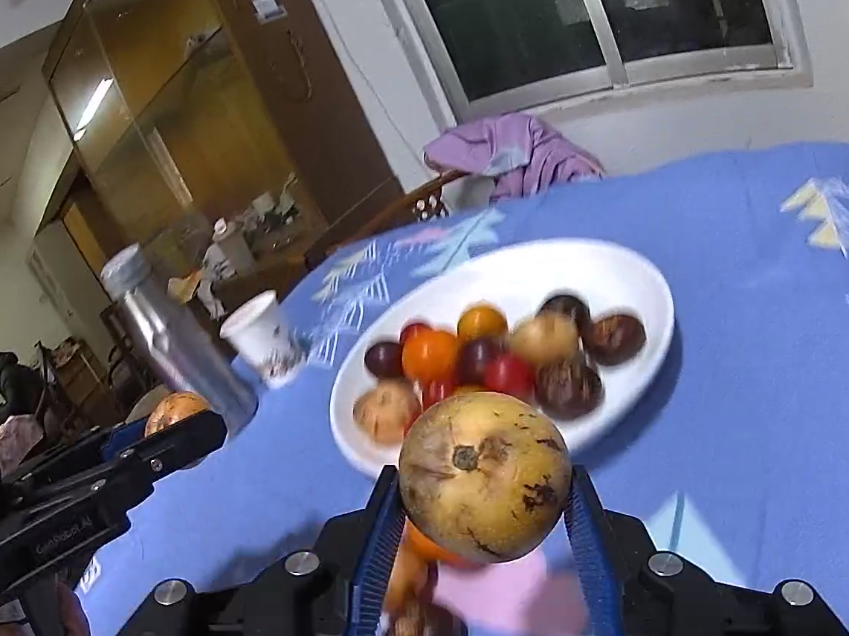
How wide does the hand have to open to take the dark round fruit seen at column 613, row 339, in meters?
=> Around 0.041 m, I'd say.
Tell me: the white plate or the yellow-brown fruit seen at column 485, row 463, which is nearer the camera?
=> Pretty sure it's the yellow-brown fruit.
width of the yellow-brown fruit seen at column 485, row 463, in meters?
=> The yellow-brown fruit seen at column 485, row 463: about 0.043 m.
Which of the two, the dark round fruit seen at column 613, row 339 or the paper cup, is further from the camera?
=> The paper cup is deeper.
